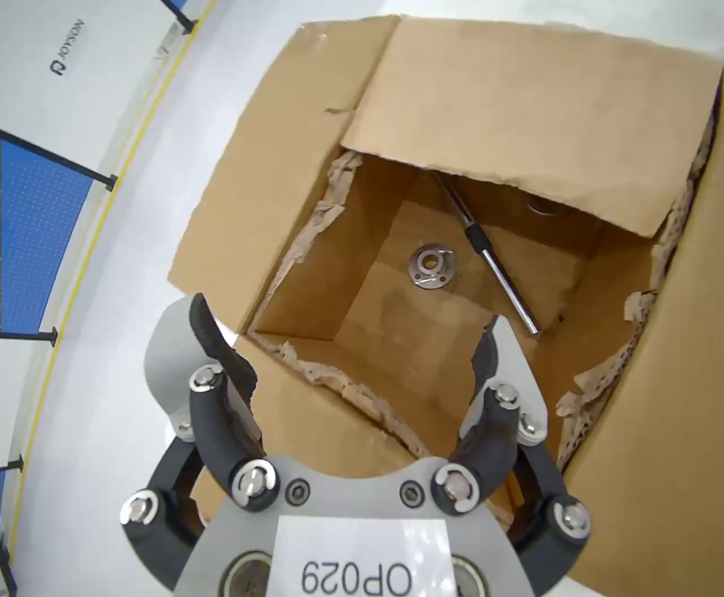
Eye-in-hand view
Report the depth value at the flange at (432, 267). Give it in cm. 33.1 cm.
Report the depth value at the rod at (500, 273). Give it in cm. 28.8 cm.
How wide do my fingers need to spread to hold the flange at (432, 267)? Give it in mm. That'd be about 56 mm.
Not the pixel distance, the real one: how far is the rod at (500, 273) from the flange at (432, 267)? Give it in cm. My estimate is 7.6 cm.
